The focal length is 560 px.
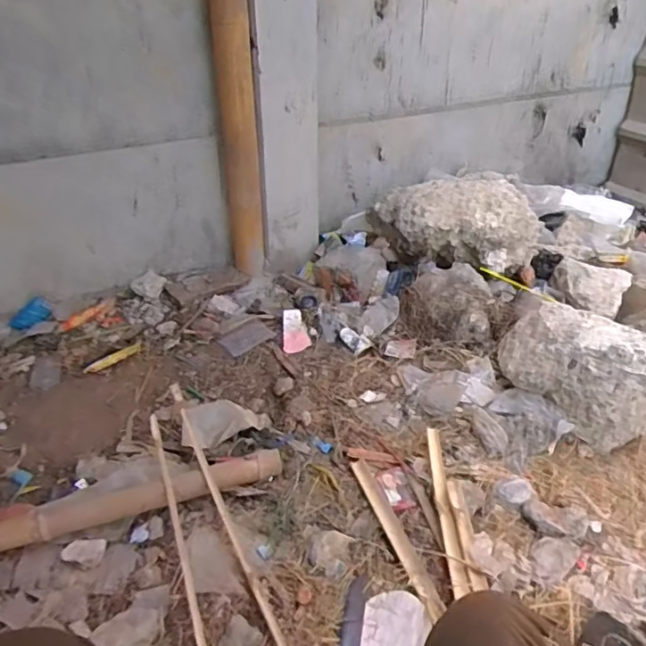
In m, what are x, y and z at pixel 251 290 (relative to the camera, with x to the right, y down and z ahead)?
(-0.202, -0.095, 1.595)

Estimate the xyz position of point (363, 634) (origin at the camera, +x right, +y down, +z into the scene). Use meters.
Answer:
(0.063, 0.466, 0.864)

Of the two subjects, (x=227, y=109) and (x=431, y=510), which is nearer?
(x=431, y=510)

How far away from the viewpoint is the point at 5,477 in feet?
3.55

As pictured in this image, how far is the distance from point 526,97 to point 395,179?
0.53 m

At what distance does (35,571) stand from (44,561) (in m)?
0.02

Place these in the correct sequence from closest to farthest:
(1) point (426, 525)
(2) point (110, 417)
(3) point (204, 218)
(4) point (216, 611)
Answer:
(4) point (216, 611)
(1) point (426, 525)
(2) point (110, 417)
(3) point (204, 218)

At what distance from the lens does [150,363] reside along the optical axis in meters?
1.36

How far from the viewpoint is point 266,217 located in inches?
62.54

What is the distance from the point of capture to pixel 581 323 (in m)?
1.19

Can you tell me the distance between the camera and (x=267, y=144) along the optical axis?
1.46 meters

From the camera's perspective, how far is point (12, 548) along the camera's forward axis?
957mm

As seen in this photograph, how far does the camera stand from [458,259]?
1.52 m

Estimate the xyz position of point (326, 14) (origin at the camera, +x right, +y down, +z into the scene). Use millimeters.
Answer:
(8, -778, 1364)

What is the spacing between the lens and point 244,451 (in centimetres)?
111.8

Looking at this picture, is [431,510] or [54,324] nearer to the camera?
[431,510]

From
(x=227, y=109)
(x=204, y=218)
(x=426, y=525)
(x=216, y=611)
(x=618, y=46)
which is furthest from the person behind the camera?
(x=618, y=46)

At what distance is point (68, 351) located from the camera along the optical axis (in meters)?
1.44

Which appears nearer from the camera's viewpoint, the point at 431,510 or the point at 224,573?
the point at 224,573

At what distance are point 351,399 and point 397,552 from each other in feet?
1.24

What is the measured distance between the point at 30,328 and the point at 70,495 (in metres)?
0.58

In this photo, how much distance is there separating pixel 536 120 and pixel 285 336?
121.7cm

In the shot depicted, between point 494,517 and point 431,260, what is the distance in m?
0.73
